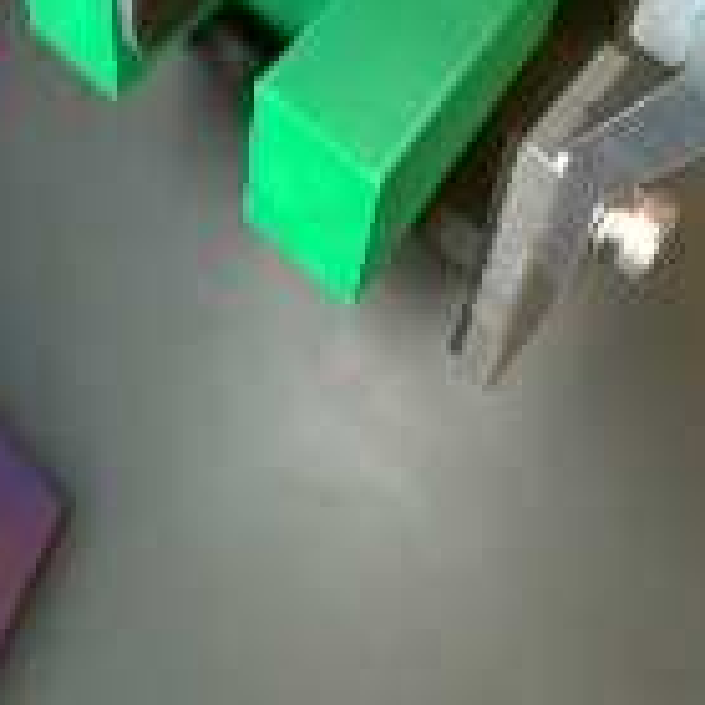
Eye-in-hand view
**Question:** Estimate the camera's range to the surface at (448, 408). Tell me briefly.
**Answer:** The camera is 24.1 centimeters from the surface at (448, 408).

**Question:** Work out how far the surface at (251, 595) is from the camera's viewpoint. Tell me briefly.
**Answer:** It's 25.2 centimeters away.

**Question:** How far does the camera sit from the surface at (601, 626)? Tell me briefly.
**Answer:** Looks like 23.1 centimeters.

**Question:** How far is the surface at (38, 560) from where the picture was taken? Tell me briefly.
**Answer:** About 26.0 centimeters.

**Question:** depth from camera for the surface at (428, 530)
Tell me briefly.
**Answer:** Roughly 24.1 centimeters from the viewpoint.

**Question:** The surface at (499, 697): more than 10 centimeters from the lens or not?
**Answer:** Yes

